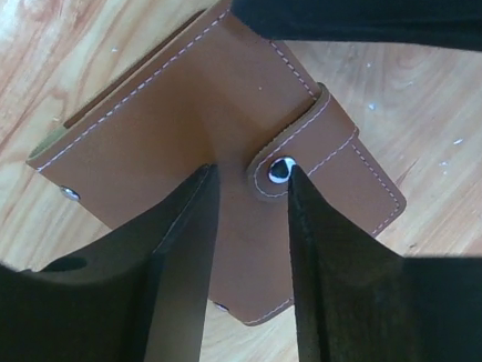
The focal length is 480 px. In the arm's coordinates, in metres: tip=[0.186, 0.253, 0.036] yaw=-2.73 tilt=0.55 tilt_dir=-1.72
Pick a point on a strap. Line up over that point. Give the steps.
Strap: pixel (301, 139)
Spot straight below the gripper: (248, 172)
Error right in the picture ≈ 0.018 m
Error up in the picture ≈ 0.009 m
Picture right, in the arm's axes = (cos(yaw), sin(yaw)) = (cos(-2.73), sin(-2.73)) = (-0.916, -0.400)
Picture up, in the arm's axes = (-sin(yaw), cos(yaw)) = (0.400, -0.916)
Move = error right * picture right + error up * picture up = 0.018 * (-0.916, -0.400) + 0.009 * (0.400, -0.916) = (-0.013, -0.015) m
Goal = tip + move = (0.186, 0.253) + (-0.013, -0.015) = (0.173, 0.238) m
Length of the move = sqrt((-0.013)^2 + (-0.015)^2) = 0.01985 m
Lined up before moving (within 0.02 m)? 0.01985 < 0.02, so yes
